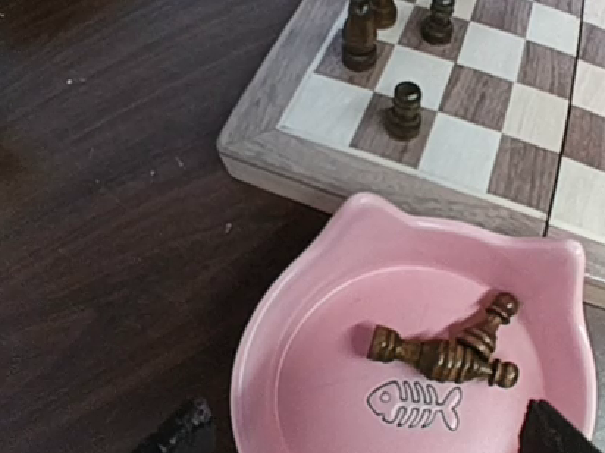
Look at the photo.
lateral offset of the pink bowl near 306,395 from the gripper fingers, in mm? left: 24mm
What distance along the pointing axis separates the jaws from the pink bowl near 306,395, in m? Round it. 0.06m
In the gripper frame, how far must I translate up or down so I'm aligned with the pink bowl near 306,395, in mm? down: 63mm
